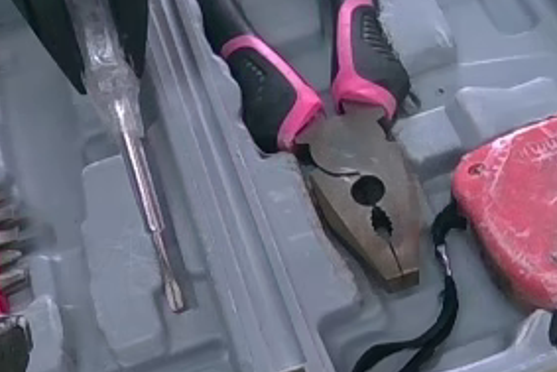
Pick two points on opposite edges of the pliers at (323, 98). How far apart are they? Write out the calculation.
Physical size: about 4.9 cm
Edge pixels: (247, 127), (404, 68)
Size in pixels = sqrt((404 - 247)^2 + (127 - 68)^2) = 168 px
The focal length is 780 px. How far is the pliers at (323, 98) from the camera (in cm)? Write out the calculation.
Distance from the camera = focal length * physical size / size in pixels = 780 * 4.9 / 168 = 22.8 cm
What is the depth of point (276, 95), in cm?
22.5
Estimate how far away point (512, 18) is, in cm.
24.1
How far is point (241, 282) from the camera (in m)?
0.201
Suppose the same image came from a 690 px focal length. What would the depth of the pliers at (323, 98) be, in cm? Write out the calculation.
Distance from the camera = focal length * physical size / size in pixels = 690 * 4.9 / 168 = 20.1 cm
